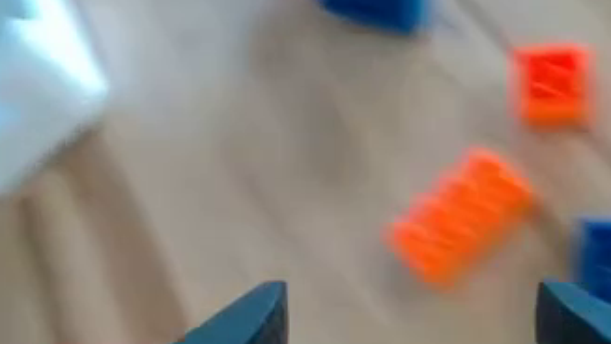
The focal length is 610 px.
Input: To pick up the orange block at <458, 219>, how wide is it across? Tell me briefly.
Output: About 1.4 inches.
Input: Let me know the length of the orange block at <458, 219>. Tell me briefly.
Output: around 2.6 inches
